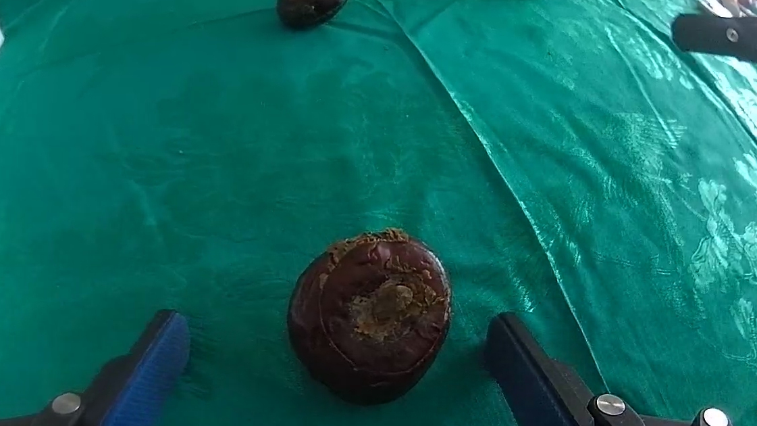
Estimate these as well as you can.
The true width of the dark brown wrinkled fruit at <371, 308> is 38 millimeters.
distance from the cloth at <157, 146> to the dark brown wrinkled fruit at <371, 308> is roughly 117 millimeters
